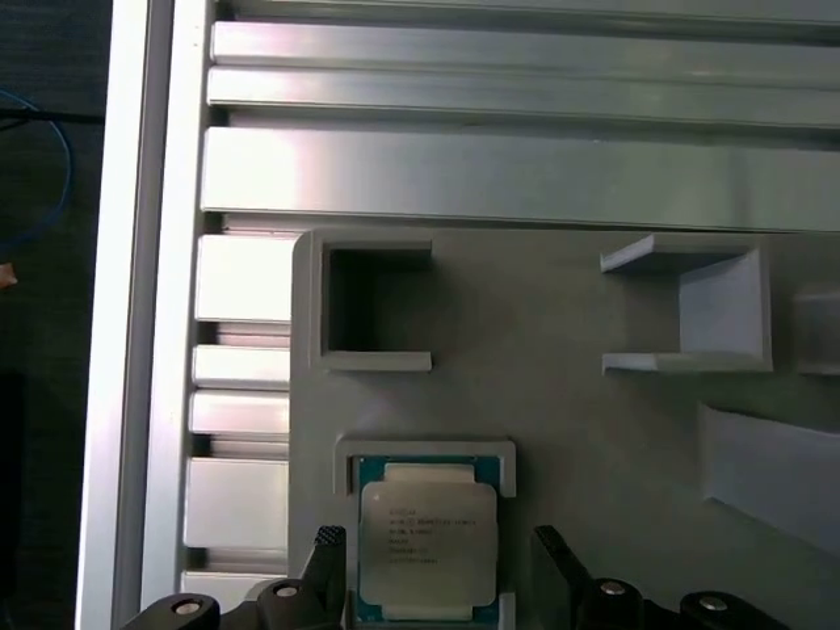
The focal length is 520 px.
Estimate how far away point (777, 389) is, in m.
0.179
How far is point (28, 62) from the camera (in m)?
1.059
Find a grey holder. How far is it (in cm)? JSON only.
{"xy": [722, 274], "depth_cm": 15.5}
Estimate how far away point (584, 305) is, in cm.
17.9
